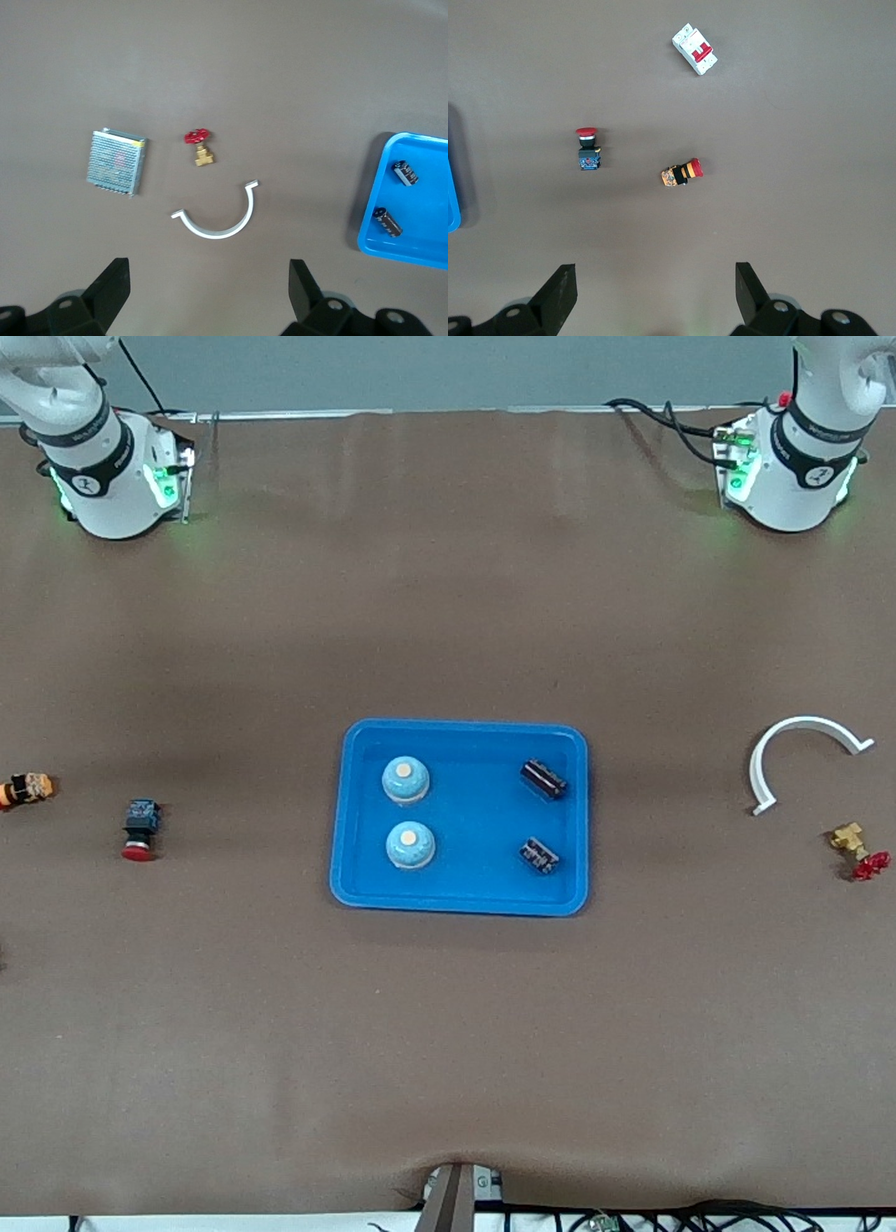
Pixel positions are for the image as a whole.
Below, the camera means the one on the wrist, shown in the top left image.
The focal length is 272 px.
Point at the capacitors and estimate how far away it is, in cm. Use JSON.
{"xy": [388, 221], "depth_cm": 55.6}
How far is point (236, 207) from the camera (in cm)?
60.0
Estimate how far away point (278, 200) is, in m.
0.591
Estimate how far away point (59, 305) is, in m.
0.103
